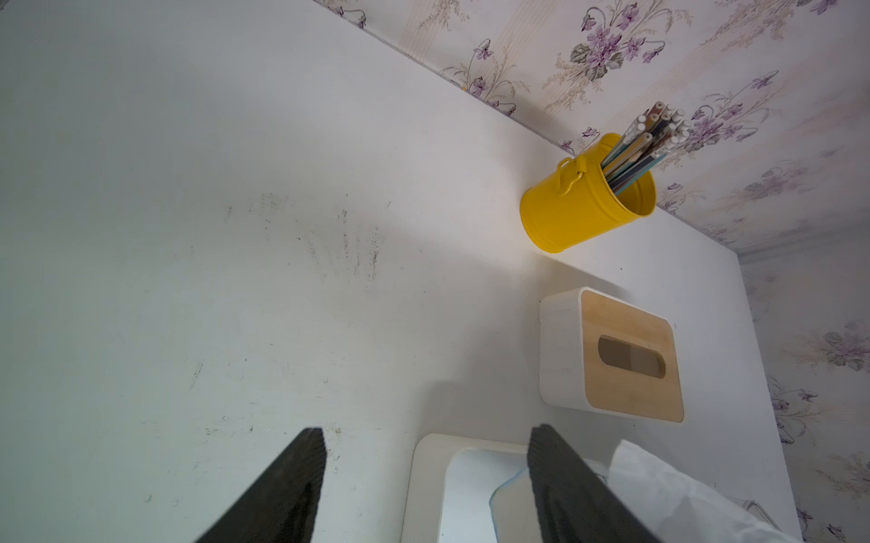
In the photo, does the bucket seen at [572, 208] appear to the left of the hand? Answer yes or no.
No
how far forward must the claw go to be level with the bucket
26.7 cm
